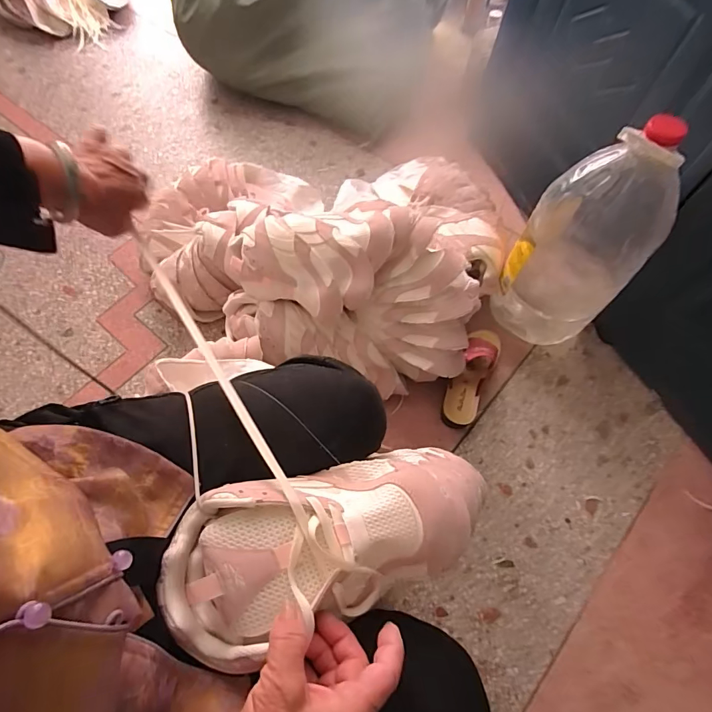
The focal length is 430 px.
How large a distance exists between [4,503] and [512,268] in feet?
2.881

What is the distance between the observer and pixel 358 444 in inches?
15.47

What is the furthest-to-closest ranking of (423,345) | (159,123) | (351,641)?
(159,123), (423,345), (351,641)

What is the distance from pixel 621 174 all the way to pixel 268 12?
92.0cm

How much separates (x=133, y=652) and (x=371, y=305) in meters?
0.614

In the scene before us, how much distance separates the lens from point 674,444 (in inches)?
34.35

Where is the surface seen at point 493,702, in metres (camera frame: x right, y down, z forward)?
(0.216, 0.555, 0.643)

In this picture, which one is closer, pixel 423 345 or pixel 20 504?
pixel 20 504

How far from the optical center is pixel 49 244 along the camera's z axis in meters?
0.382

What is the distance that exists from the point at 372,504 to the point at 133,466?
0.634ft

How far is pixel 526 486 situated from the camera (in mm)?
813

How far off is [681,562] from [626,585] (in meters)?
0.110

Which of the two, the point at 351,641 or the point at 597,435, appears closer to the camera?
the point at 351,641

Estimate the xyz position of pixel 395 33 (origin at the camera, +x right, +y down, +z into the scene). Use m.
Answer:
(0.084, -0.779, 1.171)

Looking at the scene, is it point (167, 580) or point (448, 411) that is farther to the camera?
point (448, 411)

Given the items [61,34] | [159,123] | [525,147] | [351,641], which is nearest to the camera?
[351,641]

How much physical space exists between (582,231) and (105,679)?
859mm

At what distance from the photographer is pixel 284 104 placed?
124.9cm

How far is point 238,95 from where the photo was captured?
1270mm

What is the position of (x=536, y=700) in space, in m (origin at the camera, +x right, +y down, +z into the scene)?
(0.282, 0.547, 0.644)

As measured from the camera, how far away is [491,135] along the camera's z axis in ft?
3.693

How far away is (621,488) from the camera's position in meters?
0.823

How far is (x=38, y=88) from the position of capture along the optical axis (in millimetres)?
1258
